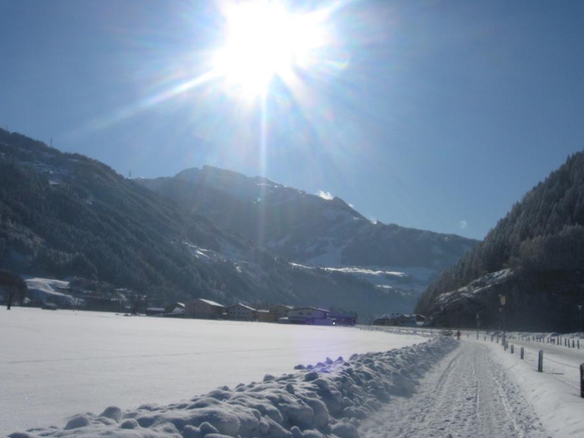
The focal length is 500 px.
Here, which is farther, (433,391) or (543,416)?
(433,391)

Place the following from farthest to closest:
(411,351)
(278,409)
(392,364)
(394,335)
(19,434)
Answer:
(394,335) → (411,351) → (392,364) → (278,409) → (19,434)

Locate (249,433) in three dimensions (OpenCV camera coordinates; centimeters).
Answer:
(-60, 304, 696)

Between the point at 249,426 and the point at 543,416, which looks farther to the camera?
the point at 543,416

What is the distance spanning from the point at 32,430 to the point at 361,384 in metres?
7.98

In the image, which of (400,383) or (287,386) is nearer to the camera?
(287,386)

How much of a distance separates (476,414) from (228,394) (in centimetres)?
597

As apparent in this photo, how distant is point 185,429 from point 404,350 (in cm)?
1955

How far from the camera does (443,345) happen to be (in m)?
36.7

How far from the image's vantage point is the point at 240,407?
735cm

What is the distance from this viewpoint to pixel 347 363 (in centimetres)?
1497

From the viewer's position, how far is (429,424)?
9825 millimetres

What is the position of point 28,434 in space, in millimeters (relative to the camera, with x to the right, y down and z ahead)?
(-2890, 2373, 5474)

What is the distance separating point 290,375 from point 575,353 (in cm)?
3286

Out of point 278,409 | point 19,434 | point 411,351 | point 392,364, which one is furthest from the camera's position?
point 411,351

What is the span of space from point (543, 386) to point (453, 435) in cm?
843

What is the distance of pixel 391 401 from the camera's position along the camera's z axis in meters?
12.0

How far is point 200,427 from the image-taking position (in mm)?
6322

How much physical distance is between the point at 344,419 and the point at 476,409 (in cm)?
414

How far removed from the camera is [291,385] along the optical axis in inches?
376

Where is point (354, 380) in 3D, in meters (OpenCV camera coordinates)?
(1.55, 4.02, 12.19)

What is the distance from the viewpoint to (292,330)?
206ft

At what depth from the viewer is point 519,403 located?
1274 cm
